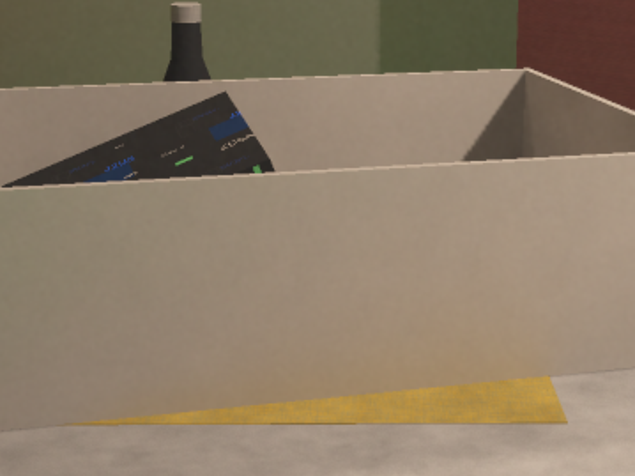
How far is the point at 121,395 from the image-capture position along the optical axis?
3.573ft

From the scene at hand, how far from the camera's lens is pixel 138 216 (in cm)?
105.9

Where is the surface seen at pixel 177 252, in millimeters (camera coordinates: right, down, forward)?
(-97, 10, 1072)

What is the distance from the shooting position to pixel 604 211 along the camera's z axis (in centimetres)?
114.8

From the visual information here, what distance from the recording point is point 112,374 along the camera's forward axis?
42.65 inches

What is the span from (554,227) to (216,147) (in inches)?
12.36

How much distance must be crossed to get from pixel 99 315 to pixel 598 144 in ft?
1.71

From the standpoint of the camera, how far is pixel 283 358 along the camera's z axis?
1.11 meters

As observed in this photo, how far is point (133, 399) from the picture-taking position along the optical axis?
109.2 centimetres

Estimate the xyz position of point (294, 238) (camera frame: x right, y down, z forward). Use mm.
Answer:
(-16, 0, 1091)

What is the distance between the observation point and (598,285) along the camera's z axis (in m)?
1.16

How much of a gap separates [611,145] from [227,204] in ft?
1.39

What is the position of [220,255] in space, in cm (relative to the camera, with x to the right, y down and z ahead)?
(-6.8, 1.2, 108.1)

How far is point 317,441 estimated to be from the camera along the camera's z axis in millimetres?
1054

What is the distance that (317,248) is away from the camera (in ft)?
3.60
